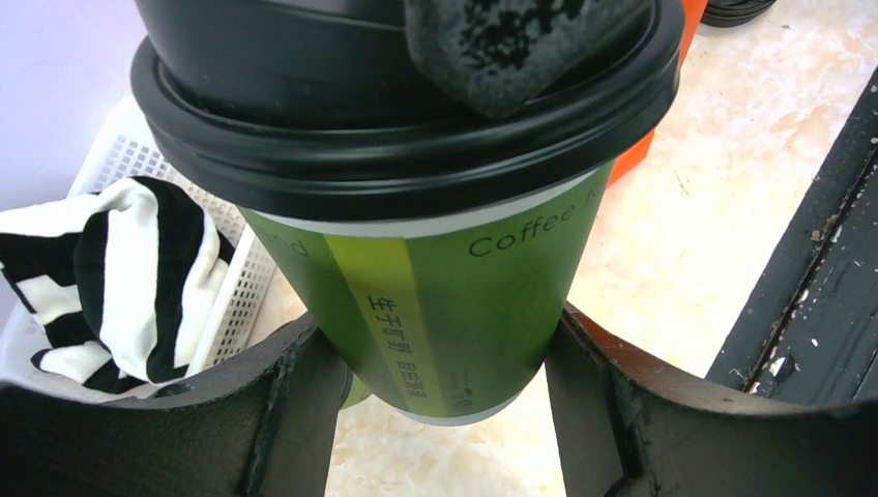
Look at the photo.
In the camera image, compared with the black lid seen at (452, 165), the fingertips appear lower.
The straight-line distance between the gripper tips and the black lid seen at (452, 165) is 10 cm.
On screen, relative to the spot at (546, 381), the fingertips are higher.
